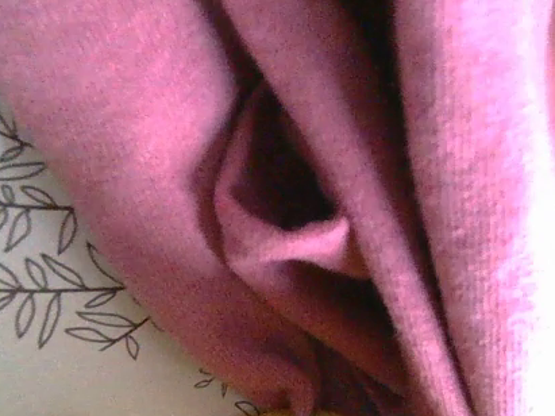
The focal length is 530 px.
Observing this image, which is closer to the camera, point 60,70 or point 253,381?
point 60,70

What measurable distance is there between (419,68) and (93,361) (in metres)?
0.052

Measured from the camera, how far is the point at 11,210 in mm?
59

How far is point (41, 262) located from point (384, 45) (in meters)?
0.047

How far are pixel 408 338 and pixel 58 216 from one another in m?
0.044

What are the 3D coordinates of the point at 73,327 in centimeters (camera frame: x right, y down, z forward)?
(-2.5, 1.5, 6.5)

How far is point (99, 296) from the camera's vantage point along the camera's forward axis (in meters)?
0.067

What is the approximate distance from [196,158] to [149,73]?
0.011 meters

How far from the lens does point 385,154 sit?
0.192 ft

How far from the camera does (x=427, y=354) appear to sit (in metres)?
0.063

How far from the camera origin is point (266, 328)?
7.6 cm

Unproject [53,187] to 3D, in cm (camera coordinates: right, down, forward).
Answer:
(-2.6, -0.2, 6.2)

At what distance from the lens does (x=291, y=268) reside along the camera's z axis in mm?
69

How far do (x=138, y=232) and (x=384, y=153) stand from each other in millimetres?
30

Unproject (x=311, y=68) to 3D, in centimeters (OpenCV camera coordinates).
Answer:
(0.4, -1.5, 5.8)

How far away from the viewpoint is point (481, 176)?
0.173 ft

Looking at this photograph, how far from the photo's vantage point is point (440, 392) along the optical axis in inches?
2.61

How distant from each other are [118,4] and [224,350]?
0.046 metres

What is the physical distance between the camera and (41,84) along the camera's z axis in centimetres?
5.4
